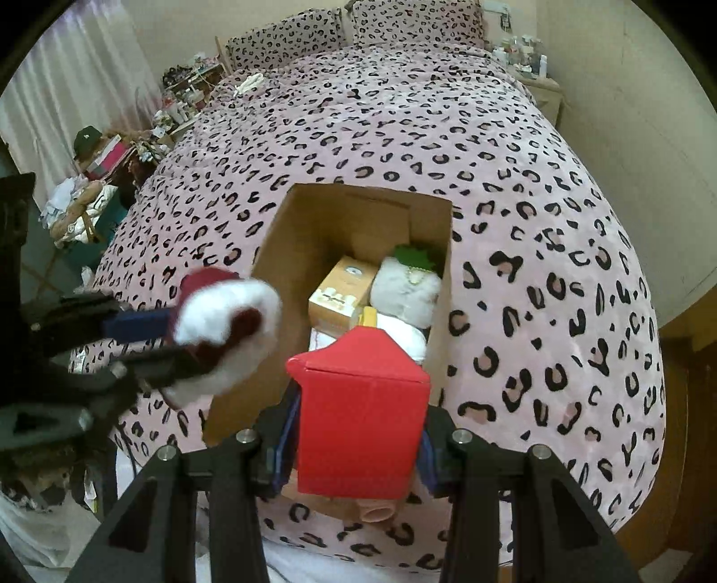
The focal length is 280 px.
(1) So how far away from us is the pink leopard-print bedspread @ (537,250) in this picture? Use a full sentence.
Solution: As far as I can tell, the pink leopard-print bedspread @ (537,250) is 31.2 centimetres from the camera.
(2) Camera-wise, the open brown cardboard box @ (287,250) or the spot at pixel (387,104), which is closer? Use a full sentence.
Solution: From the camera's viewpoint, the closer of the open brown cardboard box @ (287,250) and the spot at pixel (387,104) is the open brown cardboard box @ (287,250).
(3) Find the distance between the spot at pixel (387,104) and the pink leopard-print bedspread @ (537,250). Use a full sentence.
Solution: The segment joining the spot at pixel (387,104) and the pink leopard-print bedspread @ (537,250) has a length of 56.0 centimetres.
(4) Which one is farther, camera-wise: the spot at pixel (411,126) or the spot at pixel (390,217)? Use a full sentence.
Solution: Depth comparison of the spot at pixel (411,126) and the spot at pixel (390,217): the farther is the spot at pixel (411,126).
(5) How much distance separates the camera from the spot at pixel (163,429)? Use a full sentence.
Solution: Relative to the camera, the spot at pixel (163,429) sits at a depth of 34.1 centimetres.
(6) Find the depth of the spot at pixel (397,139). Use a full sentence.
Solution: The photo places the spot at pixel (397,139) at a depth of 48.0 centimetres.
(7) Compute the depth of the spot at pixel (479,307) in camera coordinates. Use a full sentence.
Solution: The spot at pixel (479,307) appears at a camera distance of 30.9 centimetres.
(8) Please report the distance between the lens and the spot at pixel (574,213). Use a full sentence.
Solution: In this image, the depth of the spot at pixel (574,213) is roughly 31.8 centimetres.
